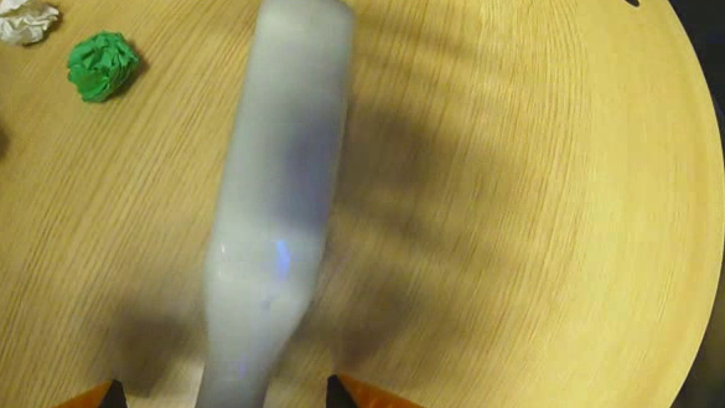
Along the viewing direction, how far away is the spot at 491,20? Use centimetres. 18.9
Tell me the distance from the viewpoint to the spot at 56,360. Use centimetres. 11.7
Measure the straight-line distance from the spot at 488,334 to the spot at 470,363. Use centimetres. 1.6
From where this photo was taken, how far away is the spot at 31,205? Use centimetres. 12.5
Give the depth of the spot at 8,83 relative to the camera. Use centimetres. 13.0
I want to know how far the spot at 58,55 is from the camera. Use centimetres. 14.0
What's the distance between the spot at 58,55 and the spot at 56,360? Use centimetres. 16.8
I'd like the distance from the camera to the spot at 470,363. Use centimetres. 15.6
